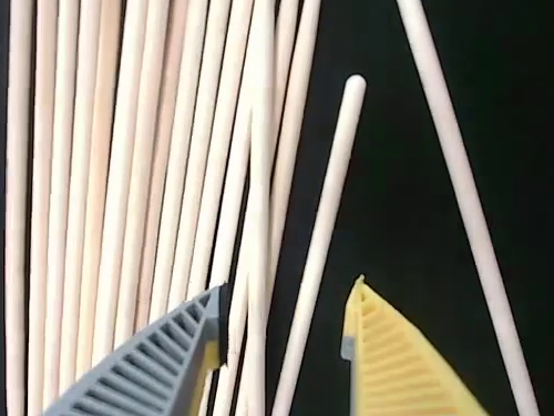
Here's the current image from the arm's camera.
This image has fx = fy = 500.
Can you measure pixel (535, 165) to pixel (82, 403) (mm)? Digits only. 136
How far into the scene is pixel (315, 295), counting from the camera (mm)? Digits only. 163
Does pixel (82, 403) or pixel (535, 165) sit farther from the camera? pixel (535, 165)
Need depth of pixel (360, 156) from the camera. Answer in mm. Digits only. 154
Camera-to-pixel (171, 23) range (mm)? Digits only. 152
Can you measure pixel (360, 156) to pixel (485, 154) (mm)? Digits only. 36
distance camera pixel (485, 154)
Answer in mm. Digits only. 152
